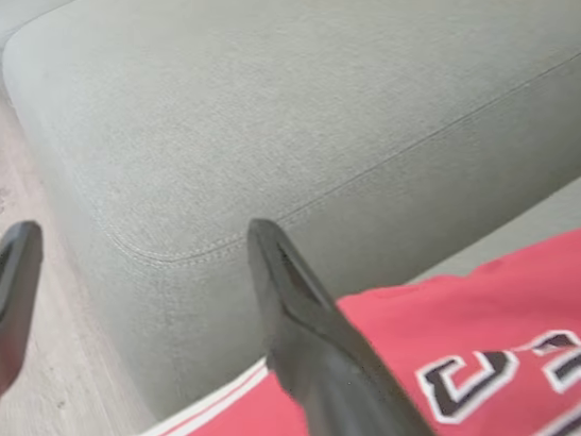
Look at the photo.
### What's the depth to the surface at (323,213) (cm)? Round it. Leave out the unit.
41

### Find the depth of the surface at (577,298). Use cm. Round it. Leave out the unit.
24

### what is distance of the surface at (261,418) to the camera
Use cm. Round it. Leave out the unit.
23

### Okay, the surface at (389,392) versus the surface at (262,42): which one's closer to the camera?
surface at (389,392)

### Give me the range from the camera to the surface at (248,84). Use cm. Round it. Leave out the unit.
51

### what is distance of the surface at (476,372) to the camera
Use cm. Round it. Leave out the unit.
22

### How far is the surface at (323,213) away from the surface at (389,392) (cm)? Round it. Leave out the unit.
34

